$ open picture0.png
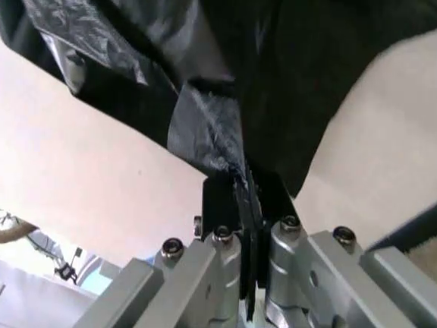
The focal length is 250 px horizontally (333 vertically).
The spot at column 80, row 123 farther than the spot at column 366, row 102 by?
5.9cm
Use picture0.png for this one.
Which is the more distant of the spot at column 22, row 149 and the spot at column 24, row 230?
the spot at column 24, row 230
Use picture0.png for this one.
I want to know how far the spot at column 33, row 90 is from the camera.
35.7cm
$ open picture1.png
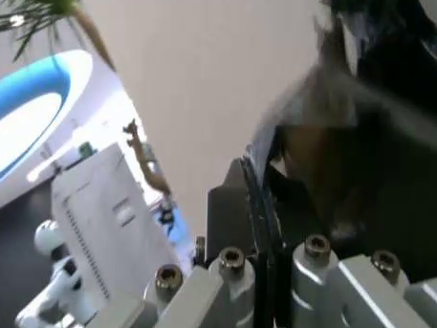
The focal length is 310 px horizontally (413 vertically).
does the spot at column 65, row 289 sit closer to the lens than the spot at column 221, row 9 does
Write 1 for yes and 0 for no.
0
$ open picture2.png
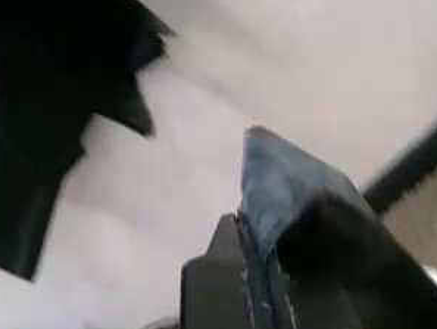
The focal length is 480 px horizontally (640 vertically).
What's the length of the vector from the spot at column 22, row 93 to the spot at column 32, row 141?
4.3cm
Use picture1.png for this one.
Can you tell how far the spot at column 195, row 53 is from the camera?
48.9cm
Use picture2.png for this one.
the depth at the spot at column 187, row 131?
55.2cm
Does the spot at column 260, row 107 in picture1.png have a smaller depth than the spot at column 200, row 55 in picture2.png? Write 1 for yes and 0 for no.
1
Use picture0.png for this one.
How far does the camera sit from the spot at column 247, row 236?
9.6cm
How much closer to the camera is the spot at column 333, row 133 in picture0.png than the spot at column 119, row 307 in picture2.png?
38.1cm
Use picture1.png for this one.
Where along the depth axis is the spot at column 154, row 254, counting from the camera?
131.0cm
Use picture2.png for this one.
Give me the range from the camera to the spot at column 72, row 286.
68.5cm
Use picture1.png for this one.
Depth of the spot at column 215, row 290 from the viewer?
7.7cm
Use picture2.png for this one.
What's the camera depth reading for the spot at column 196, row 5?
46.4cm
